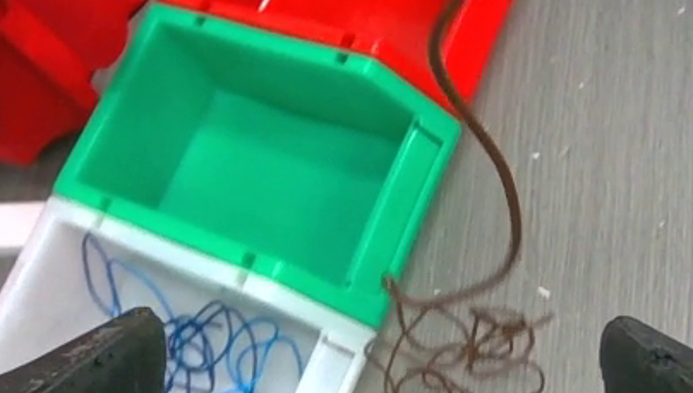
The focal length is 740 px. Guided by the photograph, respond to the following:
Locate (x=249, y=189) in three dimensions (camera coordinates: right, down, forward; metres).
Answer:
(-0.058, -0.003, 0.455)

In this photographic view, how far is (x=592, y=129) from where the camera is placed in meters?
0.410

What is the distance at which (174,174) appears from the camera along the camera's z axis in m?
0.472

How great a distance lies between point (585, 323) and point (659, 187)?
3.31 inches

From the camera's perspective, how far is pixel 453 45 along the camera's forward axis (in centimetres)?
40.2

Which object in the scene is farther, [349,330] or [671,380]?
[349,330]

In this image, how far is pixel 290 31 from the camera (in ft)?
1.290

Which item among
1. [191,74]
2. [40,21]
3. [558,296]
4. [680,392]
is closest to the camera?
[680,392]

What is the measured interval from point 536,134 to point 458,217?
65 millimetres

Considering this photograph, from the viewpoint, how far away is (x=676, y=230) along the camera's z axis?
378 mm

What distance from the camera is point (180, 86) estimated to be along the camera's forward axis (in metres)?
0.451

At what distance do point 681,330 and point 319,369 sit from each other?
0.600 ft

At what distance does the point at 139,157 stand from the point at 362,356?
0.178 m

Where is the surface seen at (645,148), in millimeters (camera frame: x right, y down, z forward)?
(164, -26, 398)

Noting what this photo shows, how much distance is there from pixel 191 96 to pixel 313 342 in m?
0.169

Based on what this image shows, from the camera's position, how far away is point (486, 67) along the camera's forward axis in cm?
44.2

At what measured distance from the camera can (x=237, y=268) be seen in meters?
0.355

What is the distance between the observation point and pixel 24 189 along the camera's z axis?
19.87 inches

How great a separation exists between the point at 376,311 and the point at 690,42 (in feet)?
0.767

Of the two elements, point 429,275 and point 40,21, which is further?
point 429,275

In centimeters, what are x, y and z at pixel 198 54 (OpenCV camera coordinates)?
(-8.5, -8.2, 44.1)

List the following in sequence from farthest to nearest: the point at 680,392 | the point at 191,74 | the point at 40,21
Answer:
the point at 191,74 → the point at 40,21 → the point at 680,392
